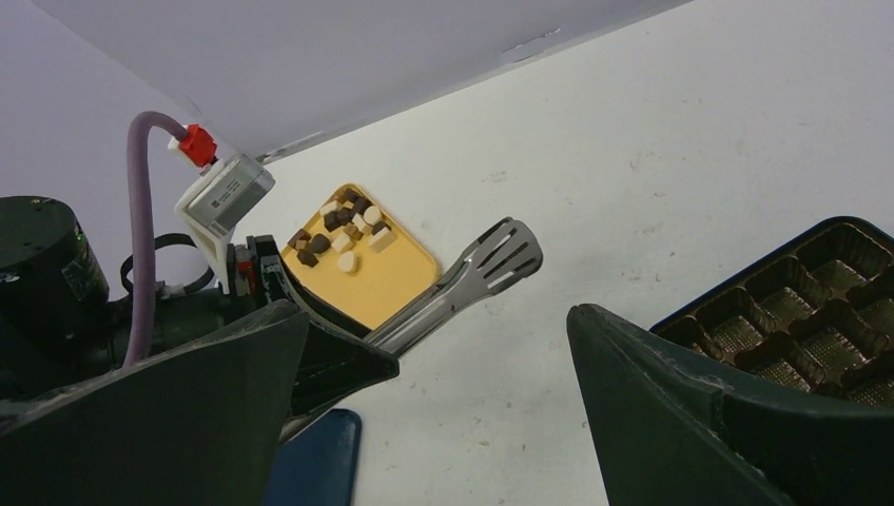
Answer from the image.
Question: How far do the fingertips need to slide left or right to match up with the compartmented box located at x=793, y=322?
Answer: From here, 26.4 cm to the right.

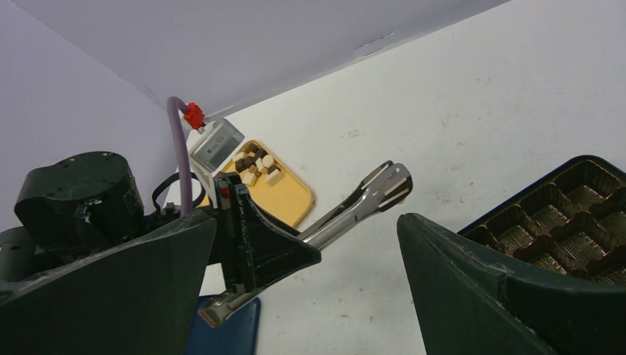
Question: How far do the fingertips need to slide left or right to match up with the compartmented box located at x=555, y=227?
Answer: From here, 27.3 cm to the right.

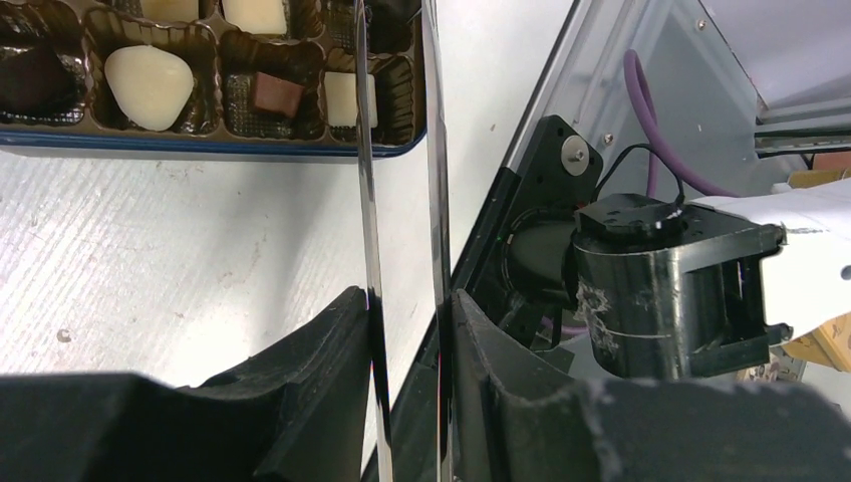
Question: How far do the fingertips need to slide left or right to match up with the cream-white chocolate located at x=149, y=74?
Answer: From here, 11.1 cm to the left.

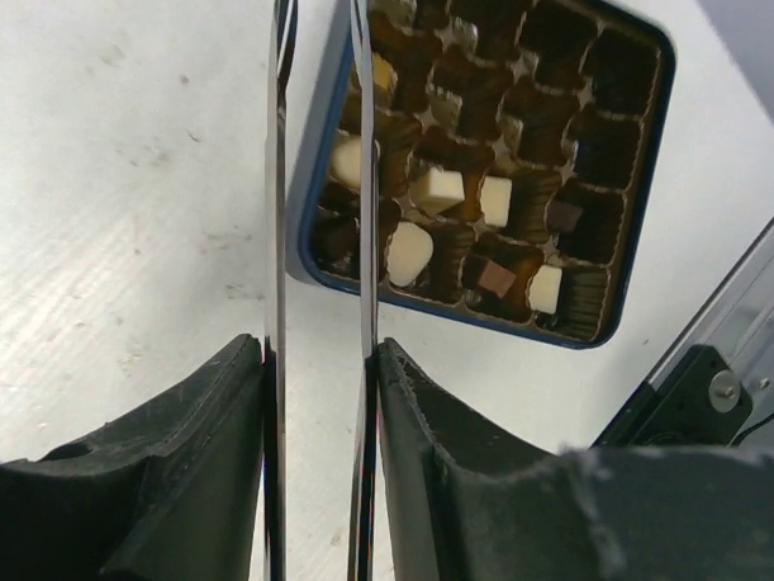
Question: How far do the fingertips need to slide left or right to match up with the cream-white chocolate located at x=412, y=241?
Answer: From here, 4.5 cm to the right.

